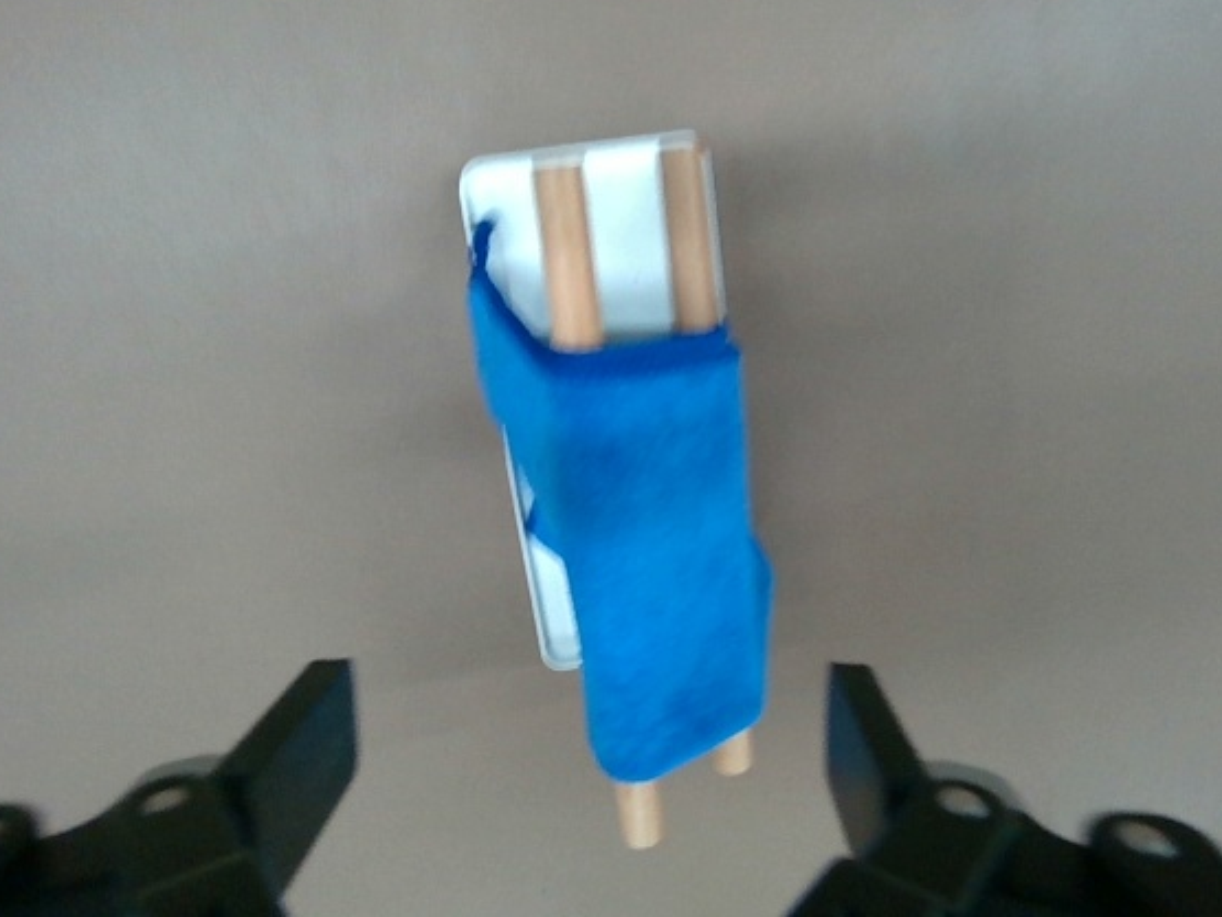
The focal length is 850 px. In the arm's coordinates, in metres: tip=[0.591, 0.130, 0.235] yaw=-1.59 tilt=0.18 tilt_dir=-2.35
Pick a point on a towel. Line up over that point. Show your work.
Towel: pixel (638, 524)
Spot straight below the gripper: (565, 518)
Offset right in the picture: about 0.024 m
Offset up in the picture: about -0.004 m
Picture right, in the arm's axes = (cos(yaw), sin(yaw)) = (cos(-1.59), sin(-1.59)) = (-0.019, -1.000)
Picture up, in the arm's axes = (-sin(yaw), cos(yaw)) = (1.000, -0.019)
Move = offset right * picture right + offset up * picture up = 0.024 * (-0.019, -1.000) + (-0.004) * (1.000, -0.019) = (-0.004, -0.024) m
Goal = tip + move = (0.591, 0.130) + (-0.004, -0.024) = (0.587, 0.106) m
Length of the move = sqrt((-0.004)^2 + (-0.024)^2) = 0.024 m
Lined up to begin with (within 0.02 m)? 0.024 >= 0.02, so no
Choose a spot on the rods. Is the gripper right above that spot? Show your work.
Rods: pixel (568, 267)
Spot straight below the gripper: (565, 518)
Offset right in the picture: about 0.003 m
Offset up in the picture: about 0.081 m
Picture right, in the arm's axes = (cos(yaw), sin(yaw)) = (cos(-1.59), sin(-1.59)) = (-0.019, -1.000)
Picture up, in the arm's axes = (-sin(yaw), cos(yaw)) = (1.000, -0.019)
Move = offset right * picture right + offset up * picture up = 0.003 * (-0.019, -1.000) + 0.081 * (1.000, -0.019) = (0.081, -0.005) m
Goal = tip + move = (0.591, 0.130) + (0.081, -0.005) = (0.672, 0.125) m
Length of the move = sqrt(0.081^2 + (-0.005)^2) = 0.081 m
Lined up (within 0.02 m)? 0.081 >= 0.02, so no
